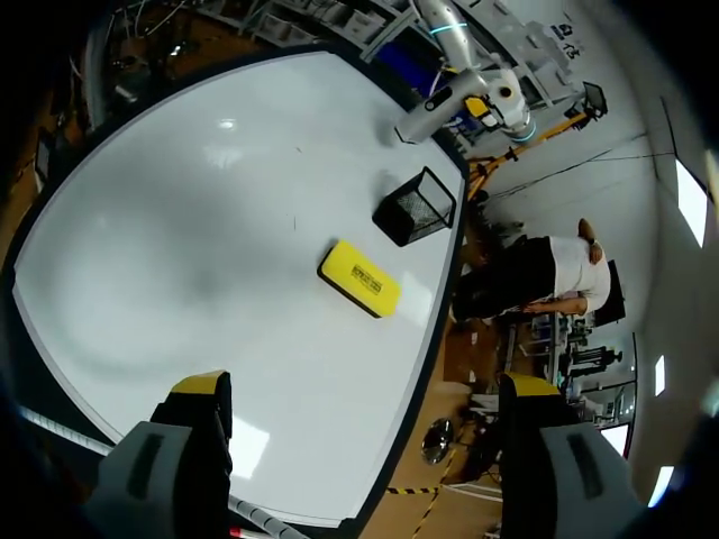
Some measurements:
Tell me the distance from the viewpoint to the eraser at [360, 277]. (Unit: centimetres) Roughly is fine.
29 cm
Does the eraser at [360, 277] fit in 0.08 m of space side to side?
yes
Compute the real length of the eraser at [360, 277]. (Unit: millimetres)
112 mm
